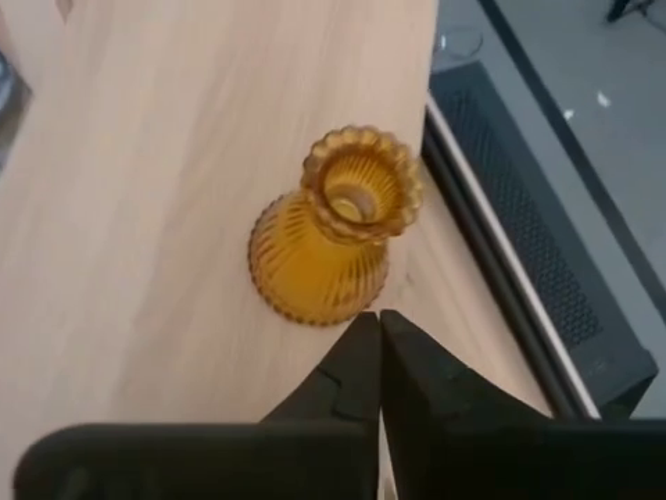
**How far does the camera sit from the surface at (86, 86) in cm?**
22.6

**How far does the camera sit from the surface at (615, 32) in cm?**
170.6

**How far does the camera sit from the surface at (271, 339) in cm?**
20.9

